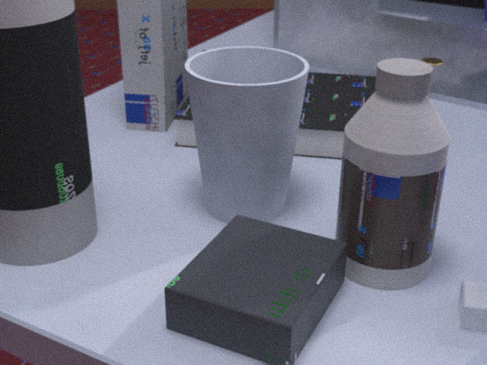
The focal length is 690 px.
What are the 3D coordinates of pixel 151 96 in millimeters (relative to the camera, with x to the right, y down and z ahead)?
(-81, -75, 602)

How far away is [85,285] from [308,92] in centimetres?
30.6

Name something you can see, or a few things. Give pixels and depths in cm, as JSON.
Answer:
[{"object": "cup", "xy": [246, 127], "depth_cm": 43.2}]

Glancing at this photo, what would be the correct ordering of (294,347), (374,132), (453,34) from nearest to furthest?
(294,347) < (374,132) < (453,34)

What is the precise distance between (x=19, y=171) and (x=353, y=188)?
0.193 meters

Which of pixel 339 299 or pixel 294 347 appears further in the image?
pixel 339 299

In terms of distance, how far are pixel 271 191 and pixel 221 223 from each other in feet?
0.142

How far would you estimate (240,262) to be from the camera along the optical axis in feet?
1.265

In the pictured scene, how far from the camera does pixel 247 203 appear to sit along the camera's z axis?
465 millimetres

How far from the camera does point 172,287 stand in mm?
365

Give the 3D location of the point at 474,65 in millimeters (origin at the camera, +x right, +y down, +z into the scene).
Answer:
(258, -130, 771)

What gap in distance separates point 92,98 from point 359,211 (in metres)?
0.378

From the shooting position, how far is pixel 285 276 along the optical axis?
37.5 centimetres

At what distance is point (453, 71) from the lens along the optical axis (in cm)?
75.4

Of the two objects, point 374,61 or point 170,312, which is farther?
point 374,61

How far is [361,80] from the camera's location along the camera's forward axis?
2.179ft

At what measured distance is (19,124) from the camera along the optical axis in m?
0.388

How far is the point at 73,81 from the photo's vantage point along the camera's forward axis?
1.323ft
